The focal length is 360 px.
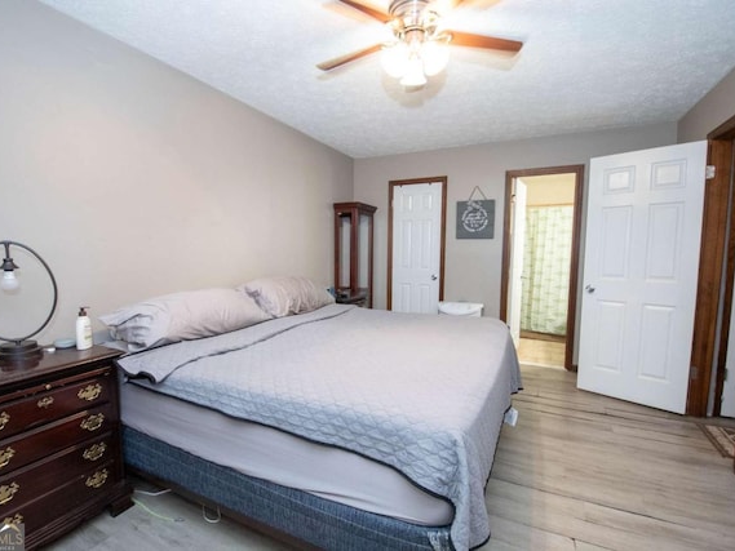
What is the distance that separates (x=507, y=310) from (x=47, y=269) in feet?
13.3

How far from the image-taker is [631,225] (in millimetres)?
3133

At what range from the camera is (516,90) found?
9.10 feet

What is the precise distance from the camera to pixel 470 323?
2.76m

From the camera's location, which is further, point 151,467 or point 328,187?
point 328,187

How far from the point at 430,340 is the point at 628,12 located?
6.61ft

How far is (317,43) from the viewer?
6.93 feet

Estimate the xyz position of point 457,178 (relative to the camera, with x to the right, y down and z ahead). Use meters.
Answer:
(1.07, -1.16, 4.30)

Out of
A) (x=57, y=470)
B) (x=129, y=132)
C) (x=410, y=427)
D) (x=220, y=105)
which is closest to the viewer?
(x=410, y=427)

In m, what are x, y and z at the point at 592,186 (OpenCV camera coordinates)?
(2.04, -0.81, 3.33)

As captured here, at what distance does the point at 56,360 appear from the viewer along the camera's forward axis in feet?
5.01

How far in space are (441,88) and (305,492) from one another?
2.75 meters

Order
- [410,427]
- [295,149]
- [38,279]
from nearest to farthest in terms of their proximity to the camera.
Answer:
[410,427]
[38,279]
[295,149]

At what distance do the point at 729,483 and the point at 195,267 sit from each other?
140 inches

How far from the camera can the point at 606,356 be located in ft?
10.8

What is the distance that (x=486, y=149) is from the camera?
4.15 m

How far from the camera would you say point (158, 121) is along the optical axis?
2.30 m

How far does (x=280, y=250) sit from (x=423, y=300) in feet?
6.56

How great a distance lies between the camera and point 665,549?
5.25 ft

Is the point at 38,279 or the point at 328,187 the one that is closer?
the point at 38,279

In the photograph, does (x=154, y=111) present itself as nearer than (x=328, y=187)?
Yes

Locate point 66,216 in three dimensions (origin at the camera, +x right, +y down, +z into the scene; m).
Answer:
(-1.62, -0.32, 1.86)

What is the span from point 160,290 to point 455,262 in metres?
3.21
